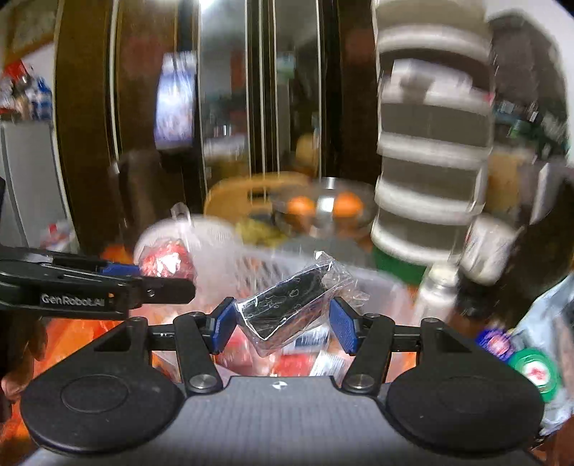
> How far off is the point at [384, 190] from whoever took this picture? Answer in cm.
50.2 centimeters
> Camera distance of the point at [192, 343]? Answer in cm.
7.4 centimeters
> Is the point at [86, 188] less than 65 centimeters out from the lens? Return a boolean.
False
> What's the camera's distance to the point at [321, 406]? Answer in cm.
4.9 centimeters
> is the point at [502, 204] nearer to camera compared to the point at [181, 196]
Return a boolean.
True
> Looking at this photo, what's the depth of the point at [144, 125]? Answer in cm.
93.1 centimeters
> What is the Euclidean distance between the point at [144, 125] and the point at [86, 188]? Answer in cm.
40.8 centimeters
